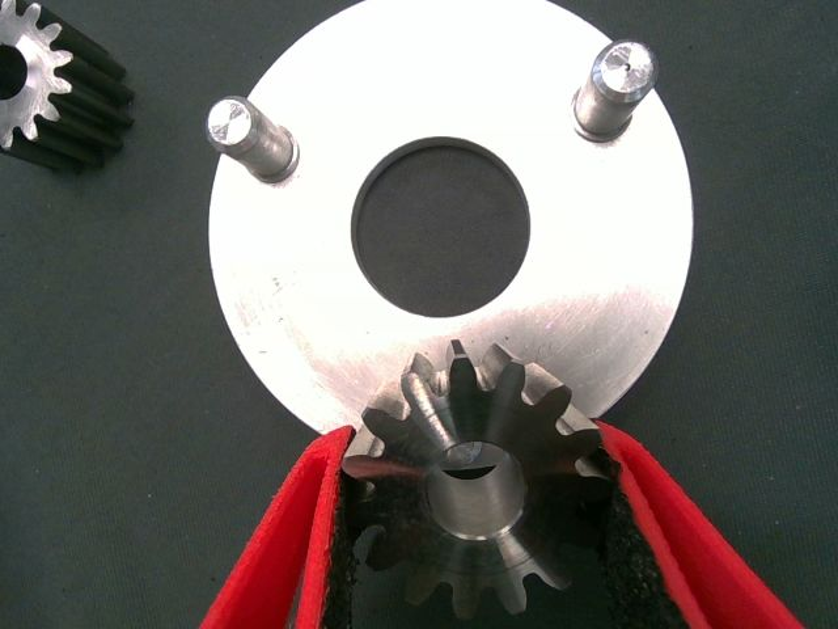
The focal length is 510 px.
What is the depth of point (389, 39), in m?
0.141
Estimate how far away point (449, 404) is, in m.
0.078
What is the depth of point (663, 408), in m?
0.142
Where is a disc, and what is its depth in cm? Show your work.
Position in the image: (314, 328)
Edges: (209, 223), (690, 196)
Size in the image = sqrt((690 - 209)**2 + (223 - 196)**2) = 482 px
Physical size ~ 13.5 cm
Depth = focal length * physical size / size in the image = 510 * 13.5 / 482 = 14.3 cm
